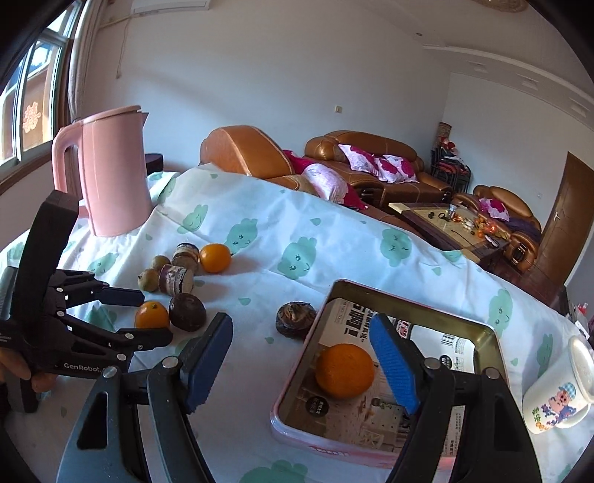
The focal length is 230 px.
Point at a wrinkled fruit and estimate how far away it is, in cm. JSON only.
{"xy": [295, 320], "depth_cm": 20.2}
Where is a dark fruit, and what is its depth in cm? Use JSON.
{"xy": [187, 311], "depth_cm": 18.7}
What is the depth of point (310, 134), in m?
2.43
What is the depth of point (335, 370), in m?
0.15
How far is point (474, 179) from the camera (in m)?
3.02
